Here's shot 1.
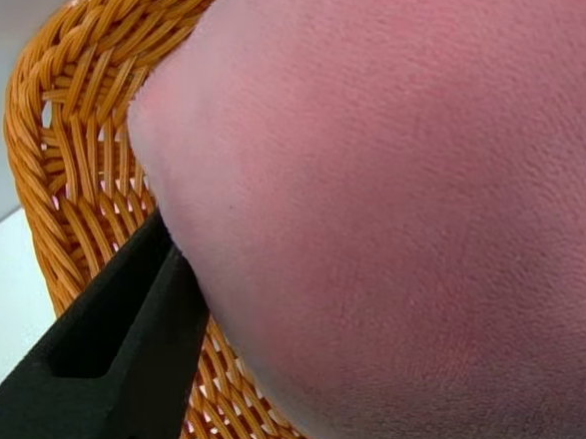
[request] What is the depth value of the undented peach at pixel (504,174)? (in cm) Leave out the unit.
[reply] 6.3
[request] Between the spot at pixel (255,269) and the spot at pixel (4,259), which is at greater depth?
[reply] spot at pixel (4,259)
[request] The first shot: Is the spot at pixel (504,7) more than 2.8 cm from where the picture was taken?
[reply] yep
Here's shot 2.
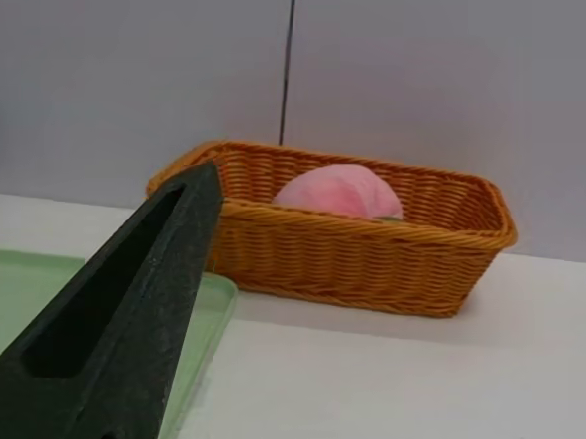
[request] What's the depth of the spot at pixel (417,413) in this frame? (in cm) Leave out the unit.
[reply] 40.4
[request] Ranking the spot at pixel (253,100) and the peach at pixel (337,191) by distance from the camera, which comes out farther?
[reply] spot at pixel (253,100)
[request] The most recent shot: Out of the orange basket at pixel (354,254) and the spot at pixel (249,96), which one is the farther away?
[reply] spot at pixel (249,96)
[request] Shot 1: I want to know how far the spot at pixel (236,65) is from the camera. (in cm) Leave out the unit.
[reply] 7.6
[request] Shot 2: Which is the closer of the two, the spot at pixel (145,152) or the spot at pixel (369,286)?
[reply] spot at pixel (369,286)
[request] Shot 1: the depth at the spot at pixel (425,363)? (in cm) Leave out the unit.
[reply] 7.3
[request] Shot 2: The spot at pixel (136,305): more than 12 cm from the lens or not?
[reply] nope
